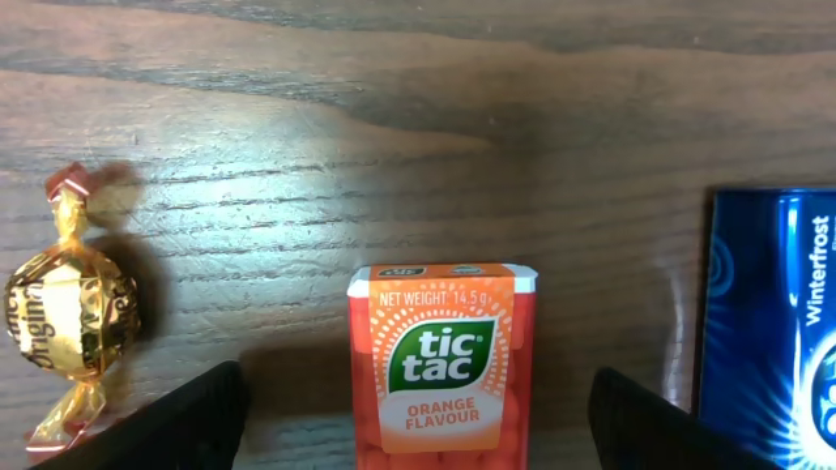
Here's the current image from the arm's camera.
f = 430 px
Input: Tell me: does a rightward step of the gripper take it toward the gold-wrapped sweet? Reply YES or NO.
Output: NO
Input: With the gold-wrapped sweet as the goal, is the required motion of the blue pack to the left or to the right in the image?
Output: Left
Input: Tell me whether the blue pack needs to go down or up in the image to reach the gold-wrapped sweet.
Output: Up
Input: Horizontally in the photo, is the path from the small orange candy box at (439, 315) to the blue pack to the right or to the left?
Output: Right
